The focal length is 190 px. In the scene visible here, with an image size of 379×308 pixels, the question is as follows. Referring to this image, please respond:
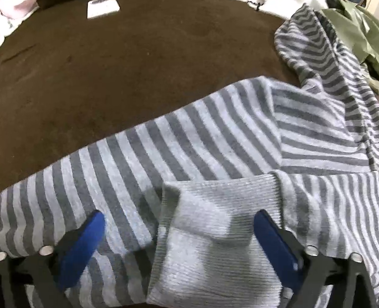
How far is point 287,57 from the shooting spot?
240mm

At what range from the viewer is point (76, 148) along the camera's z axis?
5.88 inches

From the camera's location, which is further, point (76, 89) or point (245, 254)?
point (76, 89)

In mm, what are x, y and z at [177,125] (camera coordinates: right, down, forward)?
(-11, -24, 159)

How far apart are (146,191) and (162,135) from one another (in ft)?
0.16

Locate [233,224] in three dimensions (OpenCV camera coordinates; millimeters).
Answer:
(28, 44, 111)

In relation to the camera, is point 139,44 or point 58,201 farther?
point 139,44

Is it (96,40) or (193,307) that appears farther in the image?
(96,40)

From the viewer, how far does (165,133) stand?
157 millimetres

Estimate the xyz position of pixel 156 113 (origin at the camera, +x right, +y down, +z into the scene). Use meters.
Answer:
(-0.032, -0.039, 0.175)

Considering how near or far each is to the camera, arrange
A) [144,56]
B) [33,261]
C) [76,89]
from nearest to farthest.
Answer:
[33,261], [76,89], [144,56]

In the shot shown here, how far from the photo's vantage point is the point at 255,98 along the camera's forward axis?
0.17m

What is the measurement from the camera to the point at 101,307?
84mm

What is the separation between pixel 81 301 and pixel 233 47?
13.48 inches

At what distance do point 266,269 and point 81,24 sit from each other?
472mm

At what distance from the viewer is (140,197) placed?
0.13 meters

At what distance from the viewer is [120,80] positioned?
19.4 cm

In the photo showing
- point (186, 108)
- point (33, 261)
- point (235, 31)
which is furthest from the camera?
point (235, 31)

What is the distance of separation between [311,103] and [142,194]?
0.623ft

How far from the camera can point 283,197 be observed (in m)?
0.11

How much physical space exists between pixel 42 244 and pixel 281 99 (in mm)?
249

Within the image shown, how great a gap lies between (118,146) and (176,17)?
0.29 m

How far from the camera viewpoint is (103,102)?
0.582 ft
